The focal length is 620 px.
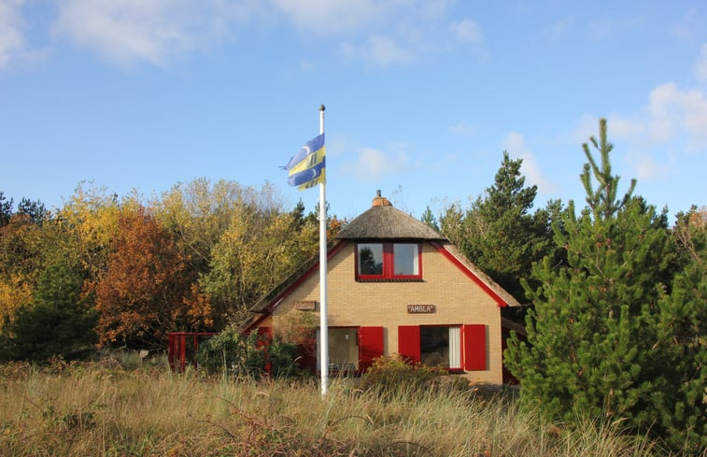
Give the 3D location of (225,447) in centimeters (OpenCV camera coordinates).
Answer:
(-114, 195, 551)

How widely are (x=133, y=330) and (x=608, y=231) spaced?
19990 mm

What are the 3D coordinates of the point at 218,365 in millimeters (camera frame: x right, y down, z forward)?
(-3929, 3983, 17953)

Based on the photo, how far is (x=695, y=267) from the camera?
10773 mm

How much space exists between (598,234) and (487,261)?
54.0 feet

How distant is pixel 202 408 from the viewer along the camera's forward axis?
7594 mm

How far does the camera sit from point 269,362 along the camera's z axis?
720 inches

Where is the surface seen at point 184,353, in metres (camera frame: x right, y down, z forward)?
(-5.20, 3.85, 19.05)

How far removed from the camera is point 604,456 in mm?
7004

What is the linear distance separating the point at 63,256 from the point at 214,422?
23.8 m

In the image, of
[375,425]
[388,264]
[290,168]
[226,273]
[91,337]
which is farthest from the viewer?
[226,273]

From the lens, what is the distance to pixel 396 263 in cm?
2106

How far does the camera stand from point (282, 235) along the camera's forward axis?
2748 centimetres

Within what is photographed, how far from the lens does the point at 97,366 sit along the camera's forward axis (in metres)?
11.0

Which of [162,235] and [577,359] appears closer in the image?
[577,359]

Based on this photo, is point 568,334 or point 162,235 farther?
point 162,235

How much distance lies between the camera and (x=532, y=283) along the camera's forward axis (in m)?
27.2

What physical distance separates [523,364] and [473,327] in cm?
1054

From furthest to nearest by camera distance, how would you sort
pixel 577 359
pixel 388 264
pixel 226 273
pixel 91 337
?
pixel 226 273 → pixel 388 264 → pixel 91 337 → pixel 577 359

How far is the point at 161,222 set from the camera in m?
29.0

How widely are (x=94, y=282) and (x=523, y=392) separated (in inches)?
862

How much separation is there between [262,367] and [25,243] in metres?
17.5
